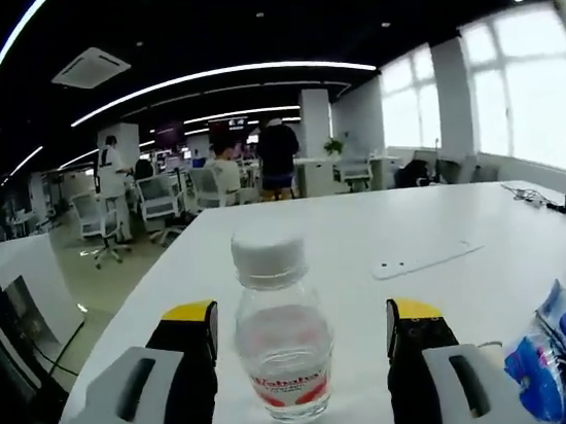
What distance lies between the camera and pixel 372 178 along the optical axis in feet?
10.299

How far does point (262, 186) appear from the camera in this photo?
2462 millimetres

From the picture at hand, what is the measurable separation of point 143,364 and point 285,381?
2.81 inches

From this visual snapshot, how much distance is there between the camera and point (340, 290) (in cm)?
31.0

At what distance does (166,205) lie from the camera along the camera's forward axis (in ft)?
7.898

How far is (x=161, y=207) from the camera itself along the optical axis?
7.842 ft

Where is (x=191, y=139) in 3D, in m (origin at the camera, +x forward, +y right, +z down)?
(4.790, -2.235, -1.752)

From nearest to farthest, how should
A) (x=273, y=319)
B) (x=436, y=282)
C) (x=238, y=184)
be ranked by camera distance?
(x=273, y=319) < (x=436, y=282) < (x=238, y=184)

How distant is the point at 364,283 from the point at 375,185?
3.128 metres

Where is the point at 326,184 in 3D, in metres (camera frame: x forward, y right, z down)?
(3.015, 0.614, -0.383)

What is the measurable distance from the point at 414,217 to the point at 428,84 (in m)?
3.340

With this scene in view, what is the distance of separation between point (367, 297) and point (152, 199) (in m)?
2.755

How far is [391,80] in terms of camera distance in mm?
3360

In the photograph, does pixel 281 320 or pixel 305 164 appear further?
pixel 305 164

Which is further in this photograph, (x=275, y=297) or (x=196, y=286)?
(x=196, y=286)

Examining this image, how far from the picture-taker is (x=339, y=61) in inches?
134.67

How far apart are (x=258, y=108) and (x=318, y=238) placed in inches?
221.90

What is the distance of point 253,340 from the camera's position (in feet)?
0.290

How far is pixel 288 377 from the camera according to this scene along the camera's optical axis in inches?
3.45

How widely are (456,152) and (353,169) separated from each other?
156.6cm

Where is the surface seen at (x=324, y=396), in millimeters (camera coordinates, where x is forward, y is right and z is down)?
(109, 26, 128)

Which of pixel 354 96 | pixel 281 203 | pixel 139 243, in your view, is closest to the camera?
pixel 281 203
